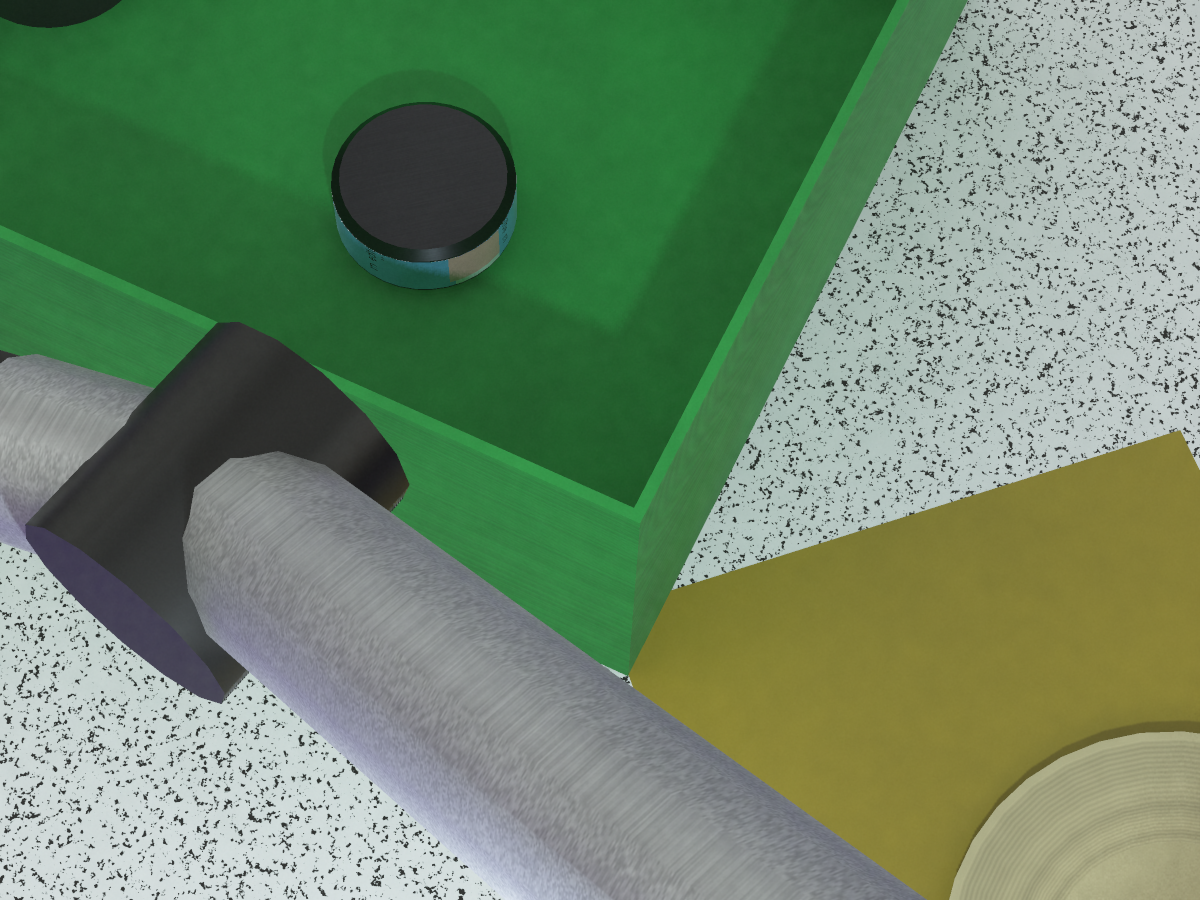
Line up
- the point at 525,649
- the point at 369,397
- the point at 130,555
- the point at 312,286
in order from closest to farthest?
the point at 525,649 → the point at 130,555 → the point at 369,397 → the point at 312,286

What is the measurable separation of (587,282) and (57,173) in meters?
0.26

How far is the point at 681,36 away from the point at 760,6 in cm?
4.3

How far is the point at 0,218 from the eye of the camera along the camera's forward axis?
115.6 cm

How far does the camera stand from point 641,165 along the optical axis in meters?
1.17

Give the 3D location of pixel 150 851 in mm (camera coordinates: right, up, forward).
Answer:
(-188, -168, 1034)

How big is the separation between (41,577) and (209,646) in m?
0.51

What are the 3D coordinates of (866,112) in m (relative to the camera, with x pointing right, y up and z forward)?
(0.112, 0.141, 1.034)

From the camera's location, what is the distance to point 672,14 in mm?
1210

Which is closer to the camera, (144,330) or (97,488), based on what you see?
(97,488)

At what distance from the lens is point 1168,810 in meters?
1.04

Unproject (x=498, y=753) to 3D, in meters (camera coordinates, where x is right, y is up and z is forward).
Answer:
(-0.020, -0.061, 0.498)

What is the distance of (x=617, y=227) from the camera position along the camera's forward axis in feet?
3.80

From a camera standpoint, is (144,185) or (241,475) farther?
(144,185)

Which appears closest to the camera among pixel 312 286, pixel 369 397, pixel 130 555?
pixel 130 555

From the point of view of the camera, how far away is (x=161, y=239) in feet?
3.78

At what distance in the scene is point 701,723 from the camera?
41.76 inches

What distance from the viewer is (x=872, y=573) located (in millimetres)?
1091

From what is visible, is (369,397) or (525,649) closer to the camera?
(525,649)

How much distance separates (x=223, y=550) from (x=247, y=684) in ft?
1.61

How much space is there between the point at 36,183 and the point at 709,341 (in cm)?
32.6

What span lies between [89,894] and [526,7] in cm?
47.6

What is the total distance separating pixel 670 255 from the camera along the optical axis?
3.784ft
